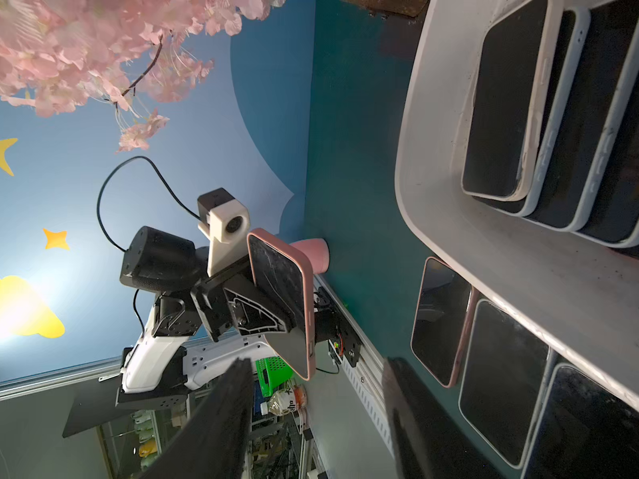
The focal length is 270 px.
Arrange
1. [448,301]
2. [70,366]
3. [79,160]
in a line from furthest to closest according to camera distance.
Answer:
[70,366]
[79,160]
[448,301]

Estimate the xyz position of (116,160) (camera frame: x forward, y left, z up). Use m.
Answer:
(0.623, 0.490, 0.179)

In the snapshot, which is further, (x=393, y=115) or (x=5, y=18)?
(x=393, y=115)

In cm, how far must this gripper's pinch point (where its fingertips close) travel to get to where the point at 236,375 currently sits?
2.6

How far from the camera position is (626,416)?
214 mm

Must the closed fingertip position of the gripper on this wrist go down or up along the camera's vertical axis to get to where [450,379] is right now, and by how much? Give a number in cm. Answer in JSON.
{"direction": "down", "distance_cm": 11.9}

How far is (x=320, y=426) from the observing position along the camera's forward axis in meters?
0.814

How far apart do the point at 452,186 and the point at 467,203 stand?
23mm

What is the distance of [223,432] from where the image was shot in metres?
0.076

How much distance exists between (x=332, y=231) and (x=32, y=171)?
689 millimetres

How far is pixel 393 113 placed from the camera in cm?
41.1

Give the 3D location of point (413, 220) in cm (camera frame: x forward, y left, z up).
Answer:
(28.5, -9.8, 2.0)

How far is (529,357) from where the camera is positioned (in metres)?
0.268

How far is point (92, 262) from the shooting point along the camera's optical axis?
68.6cm

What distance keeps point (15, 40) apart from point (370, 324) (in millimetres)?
543

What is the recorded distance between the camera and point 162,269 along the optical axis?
0.951 feet

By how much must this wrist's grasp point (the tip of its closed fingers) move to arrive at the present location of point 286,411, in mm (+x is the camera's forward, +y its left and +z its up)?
(778, 103, -461)

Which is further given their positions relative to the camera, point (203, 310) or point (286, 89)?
point (286, 89)

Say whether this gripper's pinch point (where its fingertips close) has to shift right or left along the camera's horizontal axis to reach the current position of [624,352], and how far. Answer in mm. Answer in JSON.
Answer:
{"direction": "right", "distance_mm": 186}

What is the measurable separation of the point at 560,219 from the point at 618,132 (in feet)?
0.196

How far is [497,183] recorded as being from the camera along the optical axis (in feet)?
0.764

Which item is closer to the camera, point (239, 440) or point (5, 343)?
point (239, 440)

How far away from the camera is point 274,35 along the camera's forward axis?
63.9cm

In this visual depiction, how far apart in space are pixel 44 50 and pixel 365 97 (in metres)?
0.418

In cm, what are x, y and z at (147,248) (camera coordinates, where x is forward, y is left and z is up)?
(27.6, 18.0, -0.8)

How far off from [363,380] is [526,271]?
0.418 m

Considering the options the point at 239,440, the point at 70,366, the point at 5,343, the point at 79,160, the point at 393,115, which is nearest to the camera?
the point at 239,440
